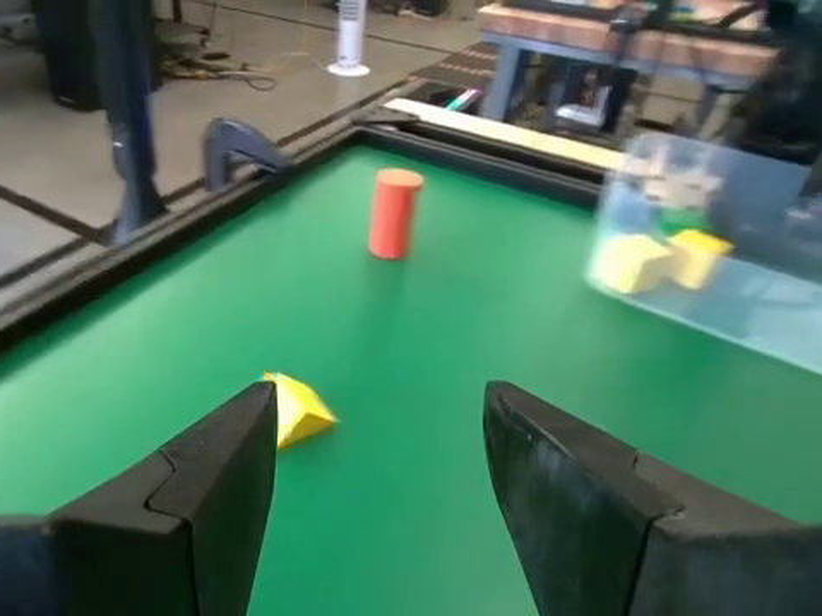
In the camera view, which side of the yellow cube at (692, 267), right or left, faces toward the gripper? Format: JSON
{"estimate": "left"}

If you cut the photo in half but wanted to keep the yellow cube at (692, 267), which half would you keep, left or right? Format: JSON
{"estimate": "right"}

